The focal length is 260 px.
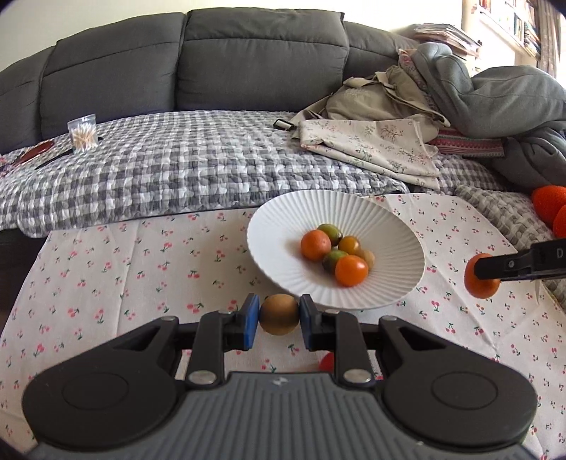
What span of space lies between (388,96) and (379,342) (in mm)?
769

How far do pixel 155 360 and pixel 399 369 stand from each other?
0.224 ft

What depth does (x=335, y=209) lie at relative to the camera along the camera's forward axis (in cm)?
37.3

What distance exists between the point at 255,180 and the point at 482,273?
1.107 ft

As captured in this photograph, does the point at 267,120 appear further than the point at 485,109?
Yes

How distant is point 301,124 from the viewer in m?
0.577

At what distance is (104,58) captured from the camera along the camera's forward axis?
0.609 m

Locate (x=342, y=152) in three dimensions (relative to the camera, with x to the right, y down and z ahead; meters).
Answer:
(0.119, -0.160, 0.468)

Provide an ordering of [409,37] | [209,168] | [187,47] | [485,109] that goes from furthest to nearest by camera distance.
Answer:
[409,37], [187,47], [485,109], [209,168]

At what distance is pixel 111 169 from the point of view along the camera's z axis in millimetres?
367

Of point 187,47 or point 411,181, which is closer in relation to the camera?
point 411,181

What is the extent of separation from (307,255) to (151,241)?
0.212 m

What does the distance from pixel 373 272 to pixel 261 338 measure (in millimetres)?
151

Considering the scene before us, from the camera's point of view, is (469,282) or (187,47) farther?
(187,47)

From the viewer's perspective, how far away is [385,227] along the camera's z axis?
1.126 feet

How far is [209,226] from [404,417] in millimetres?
347

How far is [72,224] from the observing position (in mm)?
337

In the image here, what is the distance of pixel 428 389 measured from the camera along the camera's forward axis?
49 mm

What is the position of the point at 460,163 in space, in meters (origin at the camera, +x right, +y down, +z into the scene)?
(0.462, -0.190, 0.539)

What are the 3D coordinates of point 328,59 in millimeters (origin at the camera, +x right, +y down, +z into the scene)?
(170, -617, 749)

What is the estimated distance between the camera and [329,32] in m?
0.725

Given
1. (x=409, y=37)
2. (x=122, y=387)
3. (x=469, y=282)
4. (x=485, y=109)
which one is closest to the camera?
(x=122, y=387)

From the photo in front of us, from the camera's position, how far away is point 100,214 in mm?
346
